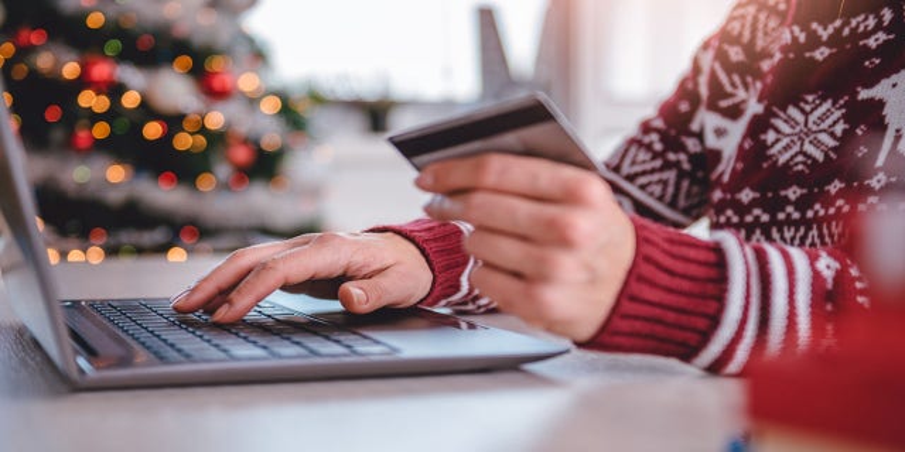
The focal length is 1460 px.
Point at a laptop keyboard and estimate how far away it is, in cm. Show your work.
Location: (235, 336)
Opposite edges: (91, 305), (393, 351)
Size in pixels = √((393 − 91)² + (351 − 305)²) = 305 px
True size ≈ 14.9 cm
Distance from the camera = focal length × true size ÷ size in pixels = 1460 × 14.9 ÷ 305 = 71.3 cm
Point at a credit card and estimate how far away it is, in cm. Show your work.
Location: (498, 136)
Opposite edges: (388, 139), (571, 133)
Size in pixels = √((571 − 388)² + (139 − 133)²) = 183 px
True size ≈ 7.8 cm
Distance from the camera = focal length × true size ÷ size in pixels = 1460 × 7.8 ÷ 183 = 62.2 cm
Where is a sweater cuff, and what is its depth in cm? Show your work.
Location: (666, 295)
Opposite edges: (635, 352), (697, 239)
Size in pixels = √((697 − 635)² + (352 − 239)²) = 129 px
True size ≈ 6.1 cm
Distance from the camera = focal length × true size ÷ size in pixels = 1460 × 6.1 ÷ 129 = 69.0 cm
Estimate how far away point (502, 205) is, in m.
0.638
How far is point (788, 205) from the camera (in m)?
0.948
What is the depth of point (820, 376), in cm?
44.7
